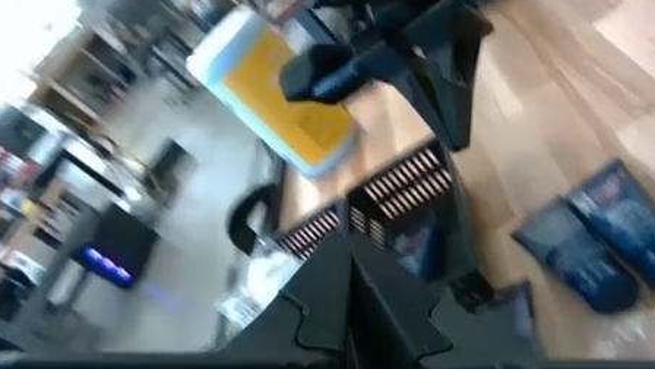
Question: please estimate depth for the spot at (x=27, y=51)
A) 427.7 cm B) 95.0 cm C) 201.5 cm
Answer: A)

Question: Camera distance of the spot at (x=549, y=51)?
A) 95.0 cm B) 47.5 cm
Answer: B)

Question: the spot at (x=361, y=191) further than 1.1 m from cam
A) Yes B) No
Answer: B)

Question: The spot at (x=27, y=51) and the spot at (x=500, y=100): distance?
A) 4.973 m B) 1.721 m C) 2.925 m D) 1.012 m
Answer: A)

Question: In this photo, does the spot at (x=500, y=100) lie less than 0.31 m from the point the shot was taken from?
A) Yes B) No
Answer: B)

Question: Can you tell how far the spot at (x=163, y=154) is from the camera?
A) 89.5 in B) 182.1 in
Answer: B)

